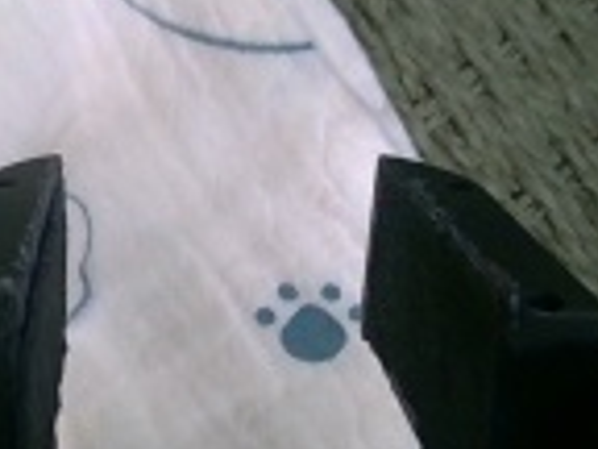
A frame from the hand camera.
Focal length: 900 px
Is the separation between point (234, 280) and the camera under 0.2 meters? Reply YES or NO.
YES
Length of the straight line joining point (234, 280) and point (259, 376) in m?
~0.018 meters
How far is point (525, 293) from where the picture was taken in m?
~0.079 meters
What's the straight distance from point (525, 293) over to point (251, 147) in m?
~0.082 meters
